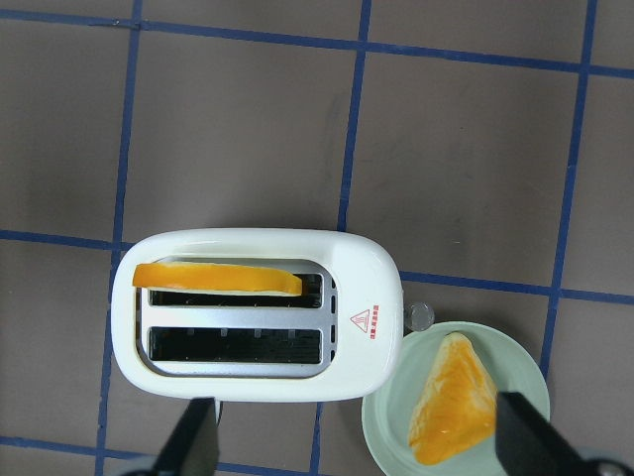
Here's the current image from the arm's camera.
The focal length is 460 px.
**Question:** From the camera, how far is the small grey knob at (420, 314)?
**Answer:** 36.5 centimeters.

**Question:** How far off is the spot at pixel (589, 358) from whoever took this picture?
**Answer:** 50.4 centimeters.

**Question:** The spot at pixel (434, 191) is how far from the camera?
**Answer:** 49.7 centimeters.

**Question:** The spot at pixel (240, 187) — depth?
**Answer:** 50.2 centimeters.

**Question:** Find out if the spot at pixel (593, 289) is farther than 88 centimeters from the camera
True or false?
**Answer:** False.

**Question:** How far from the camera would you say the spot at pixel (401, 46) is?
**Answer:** 48.9 centimeters.

